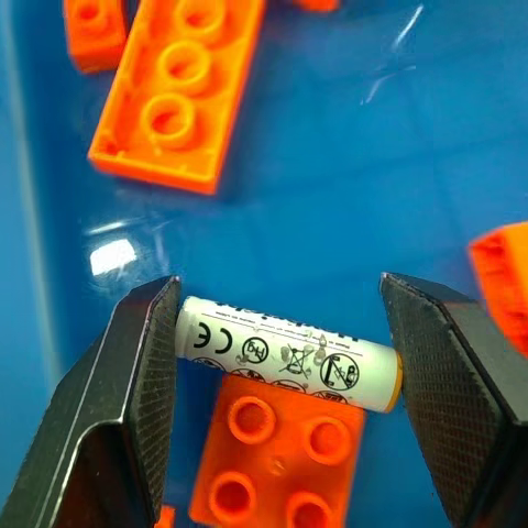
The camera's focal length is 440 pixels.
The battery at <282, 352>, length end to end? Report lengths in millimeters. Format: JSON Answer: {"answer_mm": 51}
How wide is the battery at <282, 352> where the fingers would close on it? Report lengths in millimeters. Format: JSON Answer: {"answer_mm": 15}
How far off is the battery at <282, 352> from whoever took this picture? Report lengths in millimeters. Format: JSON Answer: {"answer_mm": 97}
